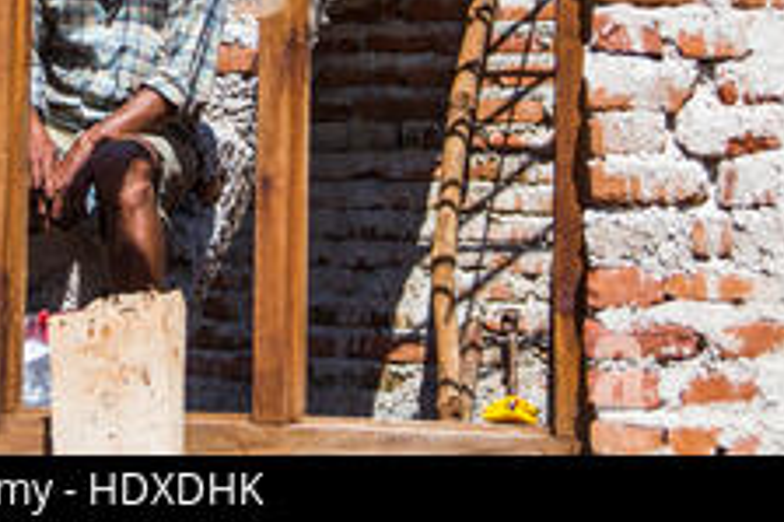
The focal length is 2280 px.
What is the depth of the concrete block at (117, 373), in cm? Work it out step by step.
Opposite edges: (118, 294), (117, 455)
True size ≈ 26.5 cm
Apparent size = √((118 − 117)² + (455 − 294)²) = 161 px
Distance from the camera = focal length × true size ÷ apparent size = 2280 × 26.5 ÷ 161 = 375.3 cm
